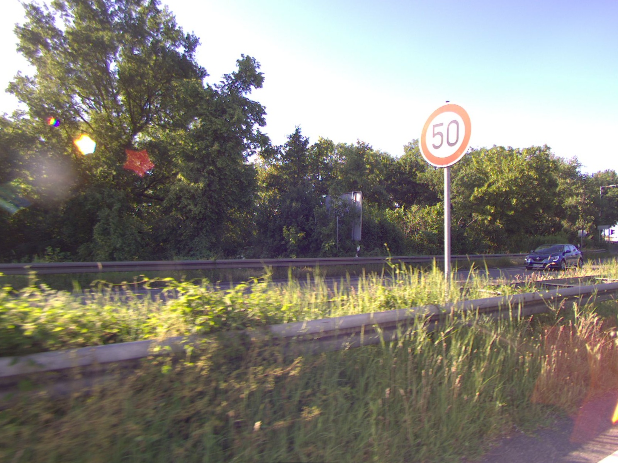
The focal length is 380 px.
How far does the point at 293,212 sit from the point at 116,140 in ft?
42.5

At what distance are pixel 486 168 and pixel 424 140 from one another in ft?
101

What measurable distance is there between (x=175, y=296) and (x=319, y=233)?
30.4 feet

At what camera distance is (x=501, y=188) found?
3113 centimetres

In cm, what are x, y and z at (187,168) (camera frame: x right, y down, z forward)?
(-667, -333, 2070)

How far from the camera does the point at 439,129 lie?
484 cm

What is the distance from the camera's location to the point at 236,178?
2198cm

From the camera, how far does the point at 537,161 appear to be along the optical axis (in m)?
29.5

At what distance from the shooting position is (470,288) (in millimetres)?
5058

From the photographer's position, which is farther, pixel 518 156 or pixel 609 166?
pixel 609 166

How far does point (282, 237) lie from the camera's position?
59.7ft

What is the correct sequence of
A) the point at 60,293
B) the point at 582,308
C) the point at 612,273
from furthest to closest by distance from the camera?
the point at 60,293, the point at 612,273, the point at 582,308

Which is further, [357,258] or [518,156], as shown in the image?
[518,156]

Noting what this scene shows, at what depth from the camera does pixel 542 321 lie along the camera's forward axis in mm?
5206

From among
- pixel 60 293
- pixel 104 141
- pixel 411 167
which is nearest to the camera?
pixel 60 293

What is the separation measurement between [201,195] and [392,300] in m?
17.2

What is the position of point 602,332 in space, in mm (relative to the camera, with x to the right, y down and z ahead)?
(3965, 1315, 5240)

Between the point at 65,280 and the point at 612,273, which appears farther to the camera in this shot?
the point at 65,280

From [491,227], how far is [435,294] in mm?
27872

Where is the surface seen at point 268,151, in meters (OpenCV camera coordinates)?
(-2.43, -4.57, 22.50)

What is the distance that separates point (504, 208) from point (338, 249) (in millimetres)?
18410

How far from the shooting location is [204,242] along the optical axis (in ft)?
60.9

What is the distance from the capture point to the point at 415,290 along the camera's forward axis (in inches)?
179
